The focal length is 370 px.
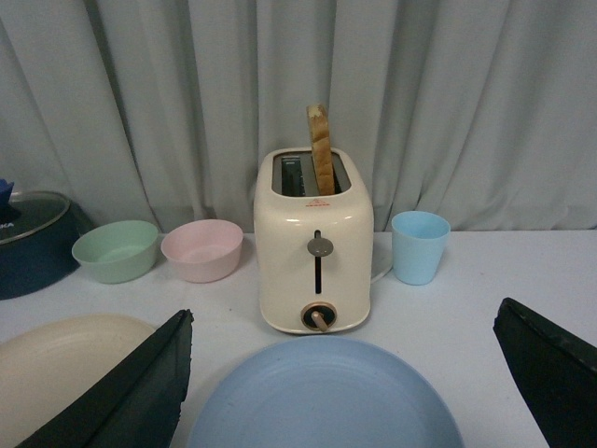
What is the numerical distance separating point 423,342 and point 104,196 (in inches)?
19.65

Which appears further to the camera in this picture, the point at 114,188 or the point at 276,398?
the point at 114,188

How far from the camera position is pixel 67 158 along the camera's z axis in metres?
0.526

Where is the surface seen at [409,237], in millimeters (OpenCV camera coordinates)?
(135, 11, 451)

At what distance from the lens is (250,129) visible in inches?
19.75

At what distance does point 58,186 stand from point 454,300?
60.3 centimetres

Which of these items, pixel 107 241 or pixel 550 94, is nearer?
pixel 550 94

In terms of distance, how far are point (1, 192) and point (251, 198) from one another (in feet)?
1.093

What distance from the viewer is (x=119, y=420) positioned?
0.065 meters

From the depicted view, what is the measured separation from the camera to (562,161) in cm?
52.0

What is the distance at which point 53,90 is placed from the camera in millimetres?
464

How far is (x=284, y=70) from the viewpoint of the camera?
0.459m

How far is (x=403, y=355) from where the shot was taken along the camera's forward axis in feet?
1.304

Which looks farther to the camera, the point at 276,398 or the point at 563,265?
the point at 563,265

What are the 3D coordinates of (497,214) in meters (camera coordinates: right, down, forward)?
(0.312, -0.023, 0.580)

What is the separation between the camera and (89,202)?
579mm

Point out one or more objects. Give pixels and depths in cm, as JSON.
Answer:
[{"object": "light blue plate", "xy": [327, 397], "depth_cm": 35.1}, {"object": "beige plate", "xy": [66, 369], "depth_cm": 38.7}]

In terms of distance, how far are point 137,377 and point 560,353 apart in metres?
0.085
